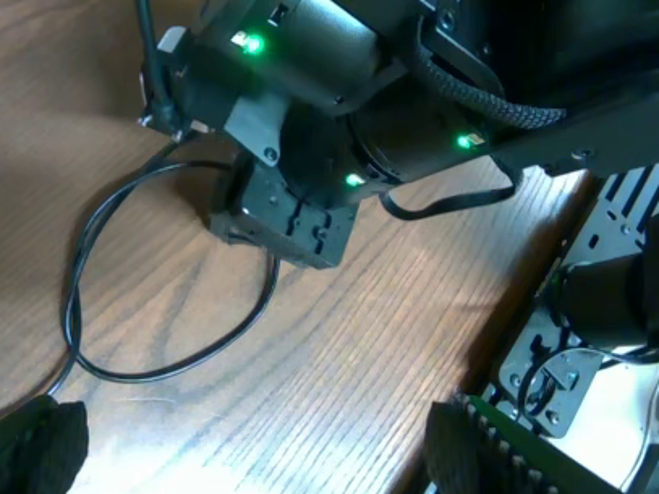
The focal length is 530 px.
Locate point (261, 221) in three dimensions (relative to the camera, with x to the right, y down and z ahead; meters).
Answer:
(-0.033, -0.012, 0.251)

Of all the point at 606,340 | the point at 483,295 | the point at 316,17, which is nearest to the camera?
the point at 316,17

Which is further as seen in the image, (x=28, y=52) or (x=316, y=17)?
(x=28, y=52)

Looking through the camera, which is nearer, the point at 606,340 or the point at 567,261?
the point at 606,340

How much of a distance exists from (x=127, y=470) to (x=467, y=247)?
0.974ft

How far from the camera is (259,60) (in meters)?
0.160

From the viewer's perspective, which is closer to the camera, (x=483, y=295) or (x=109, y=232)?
(x=109, y=232)

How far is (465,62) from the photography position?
0.154 metres

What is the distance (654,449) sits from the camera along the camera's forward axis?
154.2 centimetres

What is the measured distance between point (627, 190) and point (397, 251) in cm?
23.6

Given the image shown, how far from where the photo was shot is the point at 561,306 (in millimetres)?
416

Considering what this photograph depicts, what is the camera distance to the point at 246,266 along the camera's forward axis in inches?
13.85

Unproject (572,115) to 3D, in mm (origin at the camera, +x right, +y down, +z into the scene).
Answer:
(64, -35, 148)

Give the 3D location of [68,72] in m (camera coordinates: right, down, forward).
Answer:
(-0.174, -0.117, 0.328)

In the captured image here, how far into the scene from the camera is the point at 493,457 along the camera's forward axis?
8.3 centimetres

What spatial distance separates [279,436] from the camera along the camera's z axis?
334 millimetres

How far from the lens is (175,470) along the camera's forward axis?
0.302m

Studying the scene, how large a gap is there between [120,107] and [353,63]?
234 millimetres

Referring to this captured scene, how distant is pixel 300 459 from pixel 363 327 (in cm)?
9.8

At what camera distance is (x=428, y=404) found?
38.7 centimetres

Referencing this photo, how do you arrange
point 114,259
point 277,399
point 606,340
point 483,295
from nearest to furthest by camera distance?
point 114,259 < point 277,399 < point 606,340 < point 483,295

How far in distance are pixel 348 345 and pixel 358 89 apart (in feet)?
0.764

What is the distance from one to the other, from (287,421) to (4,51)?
0.992ft
